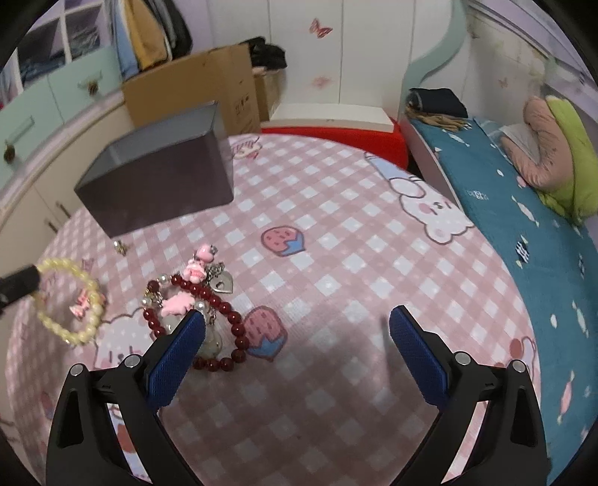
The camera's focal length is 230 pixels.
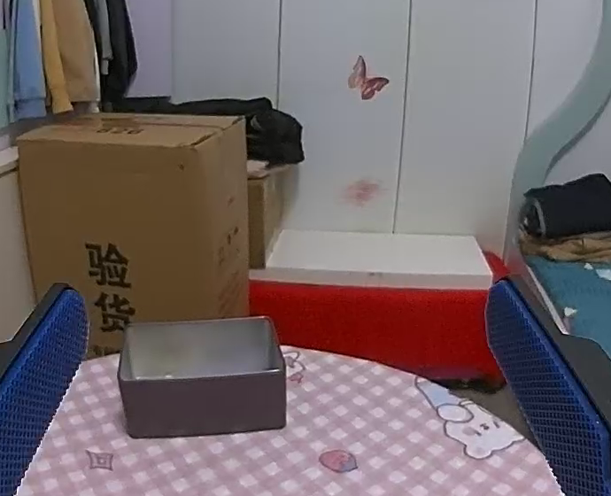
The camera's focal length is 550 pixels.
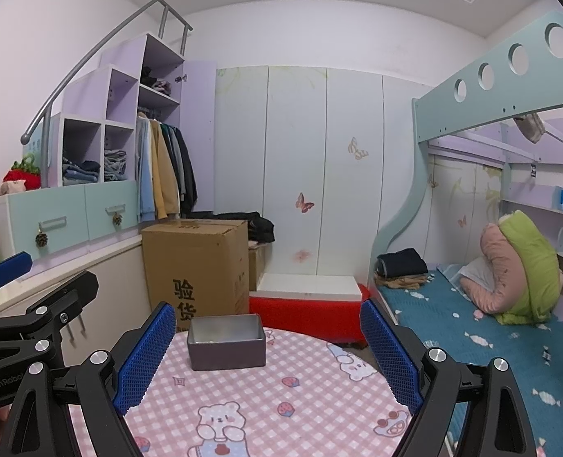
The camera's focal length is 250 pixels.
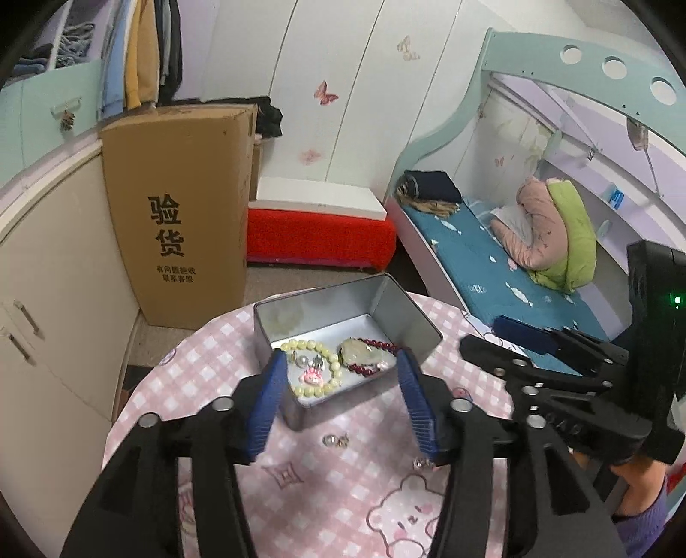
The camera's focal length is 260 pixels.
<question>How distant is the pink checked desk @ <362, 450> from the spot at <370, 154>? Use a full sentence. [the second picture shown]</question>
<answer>Measured point to point, the spot at <370, 154> and the pink checked desk @ <362, 450> are 134.5 cm apart.</answer>
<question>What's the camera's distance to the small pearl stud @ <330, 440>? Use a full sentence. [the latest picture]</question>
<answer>The small pearl stud @ <330, 440> appears at a camera distance of 20.0 cm.</answer>
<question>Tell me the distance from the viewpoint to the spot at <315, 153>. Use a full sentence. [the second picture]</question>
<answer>The image puts the spot at <315, 153> at a depth of 172.9 cm.</answer>
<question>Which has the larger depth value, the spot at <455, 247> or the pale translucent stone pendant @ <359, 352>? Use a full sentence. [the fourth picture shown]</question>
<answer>Comparing the spot at <455, 247> with the pale translucent stone pendant @ <359, 352>, the object at greater depth is the spot at <455, 247>.</answer>
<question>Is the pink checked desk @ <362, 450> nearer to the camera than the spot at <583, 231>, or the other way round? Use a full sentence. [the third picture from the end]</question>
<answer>Between the spot at <583, 231> and the pink checked desk @ <362, 450>, the one closer to the camera is the pink checked desk @ <362, 450>.</answer>
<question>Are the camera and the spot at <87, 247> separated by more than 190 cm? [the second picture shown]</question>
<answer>No.</answer>
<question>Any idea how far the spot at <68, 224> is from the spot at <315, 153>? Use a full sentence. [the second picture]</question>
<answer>Taking depth into account, the spot at <68, 224> and the spot at <315, 153> are 86.7 cm apart.</answer>
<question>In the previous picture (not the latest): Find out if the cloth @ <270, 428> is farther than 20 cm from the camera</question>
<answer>Yes.</answer>
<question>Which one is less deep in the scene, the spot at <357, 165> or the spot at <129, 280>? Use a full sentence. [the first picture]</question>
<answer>Of the spot at <357, 165> and the spot at <129, 280>, the one in front from the camera's view is the spot at <129, 280>.</answer>
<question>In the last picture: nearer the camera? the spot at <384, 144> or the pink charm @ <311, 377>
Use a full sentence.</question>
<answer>Comparing how far the spot at <384, 144> and the pink charm @ <311, 377> are from the camera, the nearer is the pink charm @ <311, 377>.</answer>
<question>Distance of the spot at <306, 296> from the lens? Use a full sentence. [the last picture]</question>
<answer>From the lens, the spot at <306, 296> is about 22.9 cm away.</answer>
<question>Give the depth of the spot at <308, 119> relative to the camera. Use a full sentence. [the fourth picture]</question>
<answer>The distance between the lens and the spot at <308, 119> is 115.0 cm.</answer>
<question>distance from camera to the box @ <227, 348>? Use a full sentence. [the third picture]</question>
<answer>Relative to the camera, the box @ <227, 348> sits at a depth of 40.5 cm.</answer>
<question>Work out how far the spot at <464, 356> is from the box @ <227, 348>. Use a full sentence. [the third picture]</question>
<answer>The Euclidean distance from the spot at <464, 356> to the box @ <227, 348> measures 96.5 cm.</answer>
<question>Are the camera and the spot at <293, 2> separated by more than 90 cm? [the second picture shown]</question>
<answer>Yes.</answer>
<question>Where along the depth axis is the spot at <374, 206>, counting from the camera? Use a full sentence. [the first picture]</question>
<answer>The image puts the spot at <374, 206> at a depth of 17.8 cm.</answer>
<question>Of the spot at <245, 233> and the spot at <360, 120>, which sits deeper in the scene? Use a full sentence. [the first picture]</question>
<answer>Of the spot at <245, 233> and the spot at <360, 120>, the more distant from the viewpoint is the spot at <360, 120>.</answer>
